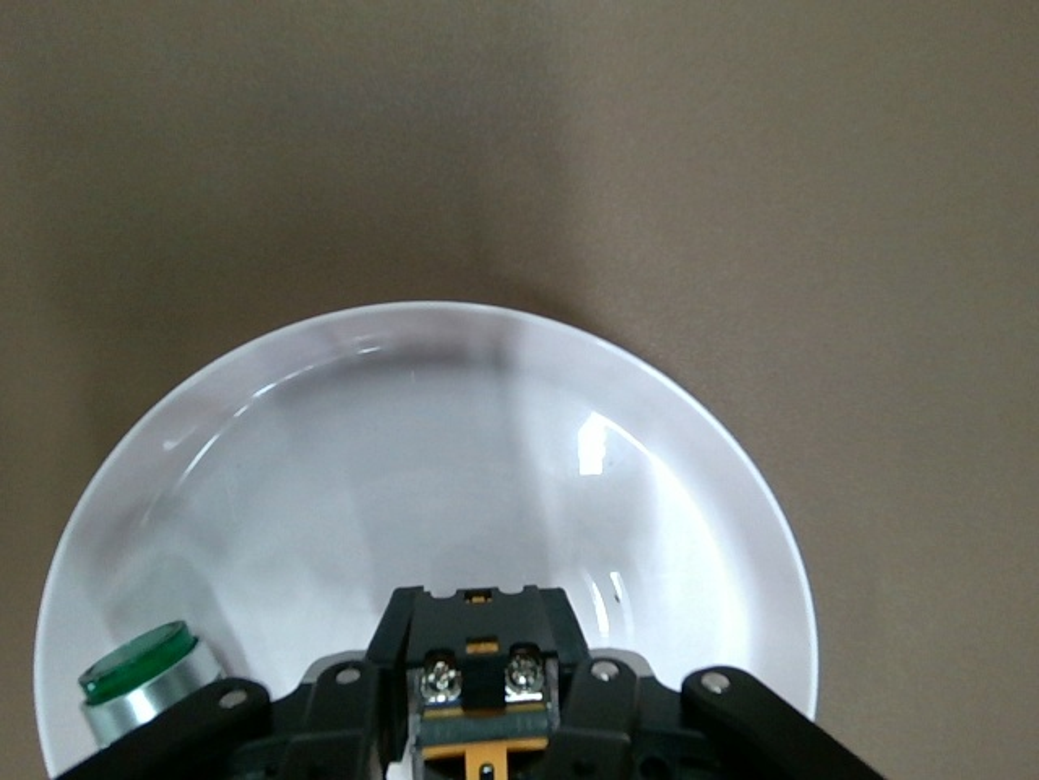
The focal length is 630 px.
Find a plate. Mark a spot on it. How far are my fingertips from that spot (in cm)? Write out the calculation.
Where the fingertips would meet: pixel (482, 621), depth: about 16.4 cm
Plate: pixel (369, 450), depth: about 15.1 cm
Ahead = object depth - fingertip depth = 15.1 - 16.4 = -1.3 cm
Right of the fingertips: about -2.6 cm
Down from the fingertips: about -4.6 cm
Distance = sqrt(ahead^2 + right^2 + down^2) = sqrt((-1.3)^2 + (-2.6)^2 + (-4.6)^2) = 5.4 cm
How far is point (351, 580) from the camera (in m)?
0.155
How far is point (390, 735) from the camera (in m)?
0.122
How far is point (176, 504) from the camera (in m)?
0.147
